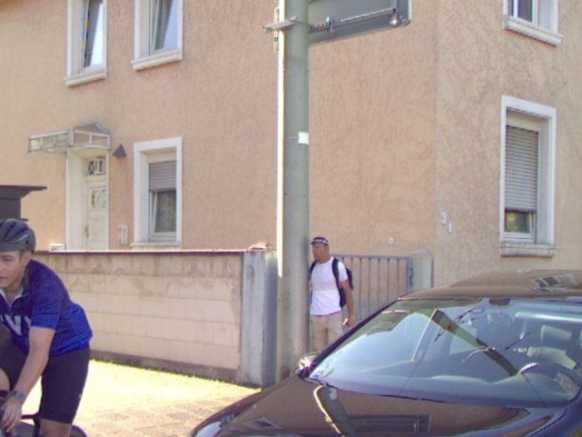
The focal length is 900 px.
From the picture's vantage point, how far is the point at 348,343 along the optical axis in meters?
4.87

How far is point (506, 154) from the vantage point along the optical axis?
13958 millimetres

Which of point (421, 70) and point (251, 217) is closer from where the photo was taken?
point (421, 70)

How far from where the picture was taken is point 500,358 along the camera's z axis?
5.45 meters

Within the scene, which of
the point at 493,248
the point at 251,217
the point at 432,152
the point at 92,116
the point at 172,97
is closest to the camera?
the point at 432,152

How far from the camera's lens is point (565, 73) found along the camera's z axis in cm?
1543

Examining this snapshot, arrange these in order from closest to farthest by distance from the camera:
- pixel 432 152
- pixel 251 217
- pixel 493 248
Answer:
pixel 432 152
pixel 493 248
pixel 251 217

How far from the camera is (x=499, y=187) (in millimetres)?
13837

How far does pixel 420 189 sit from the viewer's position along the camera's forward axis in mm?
12803

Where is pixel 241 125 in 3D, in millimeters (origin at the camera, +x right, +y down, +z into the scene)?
(-842, -1468, 15019)

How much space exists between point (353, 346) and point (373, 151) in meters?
8.67

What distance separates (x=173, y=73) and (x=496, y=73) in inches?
218

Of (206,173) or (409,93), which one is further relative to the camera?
(206,173)

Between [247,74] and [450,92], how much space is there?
3599 millimetres

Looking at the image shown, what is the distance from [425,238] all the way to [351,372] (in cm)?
823

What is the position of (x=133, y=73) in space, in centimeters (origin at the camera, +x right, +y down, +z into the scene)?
(-298, -264, 1688)

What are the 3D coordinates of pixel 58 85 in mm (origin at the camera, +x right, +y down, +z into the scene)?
(-4869, -2683, 18498)

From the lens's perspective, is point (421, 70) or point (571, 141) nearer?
point (421, 70)

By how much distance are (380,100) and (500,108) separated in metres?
1.85

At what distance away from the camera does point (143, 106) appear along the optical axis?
16649mm

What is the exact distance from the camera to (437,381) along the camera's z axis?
556cm

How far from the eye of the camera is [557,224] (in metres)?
15.2

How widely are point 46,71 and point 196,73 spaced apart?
185 inches
